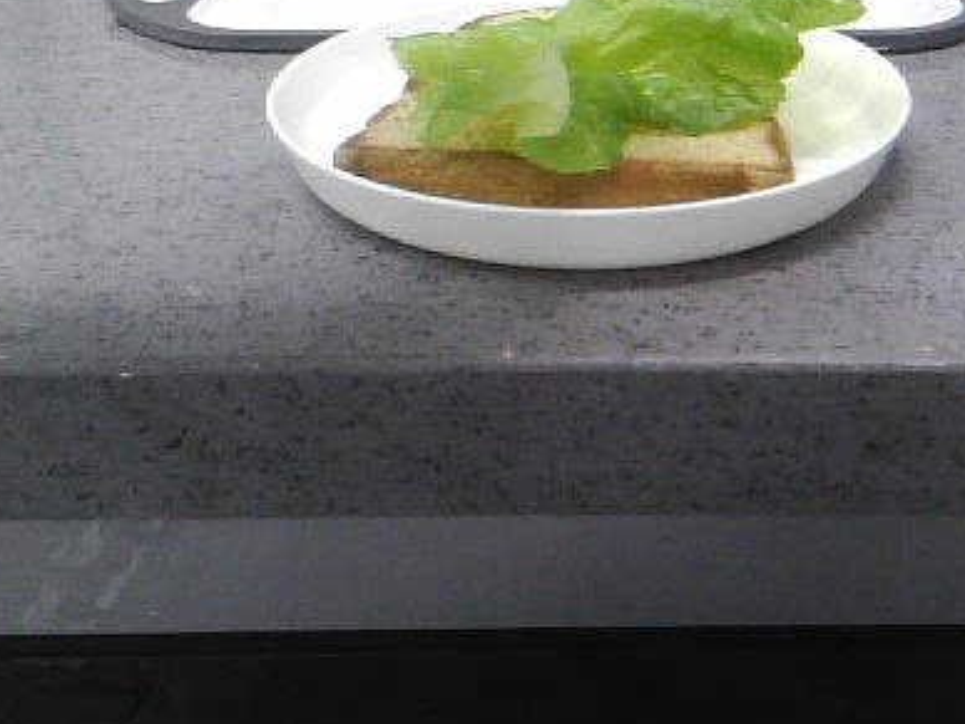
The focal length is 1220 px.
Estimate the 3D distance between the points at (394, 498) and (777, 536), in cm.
9.6
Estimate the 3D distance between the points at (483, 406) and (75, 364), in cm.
8.7
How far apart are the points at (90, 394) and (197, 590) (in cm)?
7.2
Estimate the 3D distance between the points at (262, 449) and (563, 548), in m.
0.080
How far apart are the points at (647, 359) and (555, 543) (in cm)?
6.8
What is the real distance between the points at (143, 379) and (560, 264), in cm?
9.4
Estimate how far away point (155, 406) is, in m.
0.262
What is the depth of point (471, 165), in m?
0.307
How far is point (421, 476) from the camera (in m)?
0.269
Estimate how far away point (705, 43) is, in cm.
33.3
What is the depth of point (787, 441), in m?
0.265
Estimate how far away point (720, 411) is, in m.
0.263
